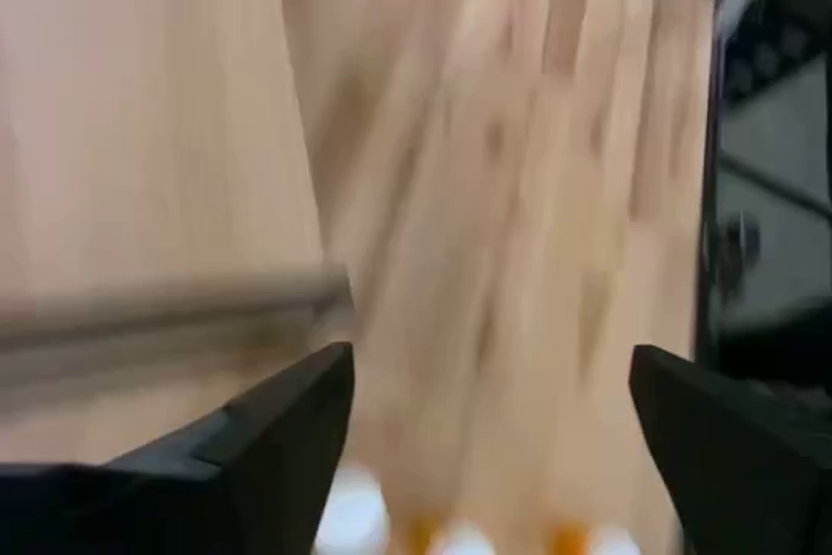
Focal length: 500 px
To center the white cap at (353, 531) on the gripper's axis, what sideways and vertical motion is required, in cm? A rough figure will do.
Left by 7 cm and down by 19 cm

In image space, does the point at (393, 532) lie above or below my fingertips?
Below

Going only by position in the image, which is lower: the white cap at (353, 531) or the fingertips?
The white cap at (353, 531)

